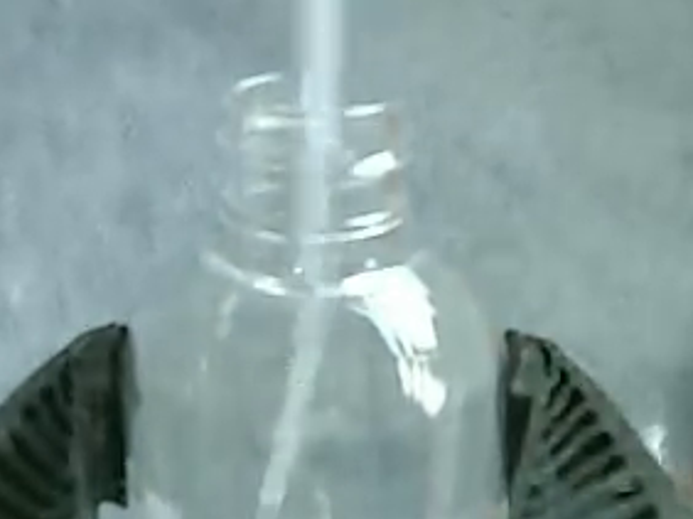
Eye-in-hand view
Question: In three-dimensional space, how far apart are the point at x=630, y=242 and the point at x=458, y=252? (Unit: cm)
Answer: 4.9 centimeters

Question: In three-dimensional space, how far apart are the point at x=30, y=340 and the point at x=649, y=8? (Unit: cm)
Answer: 22.7 centimeters

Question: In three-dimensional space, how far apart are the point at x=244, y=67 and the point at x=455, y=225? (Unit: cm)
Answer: 8.9 centimeters

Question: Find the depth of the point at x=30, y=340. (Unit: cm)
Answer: 28.9 centimeters

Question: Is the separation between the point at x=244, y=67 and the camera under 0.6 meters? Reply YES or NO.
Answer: YES

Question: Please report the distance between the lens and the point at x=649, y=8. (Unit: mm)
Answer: 369 millimeters

